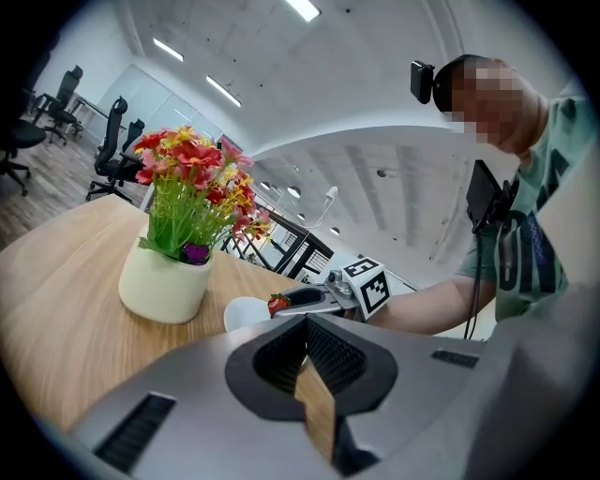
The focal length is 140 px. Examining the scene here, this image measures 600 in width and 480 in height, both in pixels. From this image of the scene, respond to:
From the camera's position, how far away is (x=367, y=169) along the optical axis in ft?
11.456

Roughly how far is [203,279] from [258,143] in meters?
5.669

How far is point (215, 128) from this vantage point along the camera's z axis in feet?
10.874

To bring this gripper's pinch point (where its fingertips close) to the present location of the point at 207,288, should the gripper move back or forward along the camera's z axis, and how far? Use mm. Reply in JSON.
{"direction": "forward", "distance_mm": 103}

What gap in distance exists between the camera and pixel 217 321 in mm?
167

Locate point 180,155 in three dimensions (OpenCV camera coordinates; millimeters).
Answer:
(-82, -59, 70)

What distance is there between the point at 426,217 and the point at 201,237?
4967 millimetres

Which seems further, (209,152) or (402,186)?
(402,186)

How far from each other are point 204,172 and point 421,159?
356.0cm

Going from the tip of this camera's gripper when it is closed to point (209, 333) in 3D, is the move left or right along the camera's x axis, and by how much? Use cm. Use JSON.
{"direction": "left", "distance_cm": 12.3}

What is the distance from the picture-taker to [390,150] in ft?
8.118

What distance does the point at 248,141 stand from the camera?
4.131m

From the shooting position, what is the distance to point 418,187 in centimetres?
275.1

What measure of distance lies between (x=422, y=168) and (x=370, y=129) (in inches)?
90.32

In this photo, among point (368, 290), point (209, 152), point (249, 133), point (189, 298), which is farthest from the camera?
point (249, 133)

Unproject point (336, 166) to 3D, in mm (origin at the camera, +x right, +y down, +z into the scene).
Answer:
(1157, -2508, 4328)

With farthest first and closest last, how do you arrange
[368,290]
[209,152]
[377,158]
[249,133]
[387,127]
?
1. [249,133]
2. [377,158]
3. [387,127]
4. [368,290]
5. [209,152]

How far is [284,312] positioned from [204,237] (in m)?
0.141

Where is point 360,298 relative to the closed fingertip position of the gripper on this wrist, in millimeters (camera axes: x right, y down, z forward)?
(78, 30, 79)

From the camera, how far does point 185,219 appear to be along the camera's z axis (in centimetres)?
9.8

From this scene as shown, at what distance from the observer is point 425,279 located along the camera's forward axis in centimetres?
488.5

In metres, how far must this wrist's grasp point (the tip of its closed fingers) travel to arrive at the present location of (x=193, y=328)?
0.148

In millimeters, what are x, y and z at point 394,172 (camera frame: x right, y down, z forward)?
(2278, -1708, 2907)

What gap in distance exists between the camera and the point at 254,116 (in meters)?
3.644

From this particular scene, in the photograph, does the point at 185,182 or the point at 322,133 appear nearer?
the point at 185,182

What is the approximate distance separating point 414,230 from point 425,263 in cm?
201.2

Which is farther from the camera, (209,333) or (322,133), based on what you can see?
(322,133)
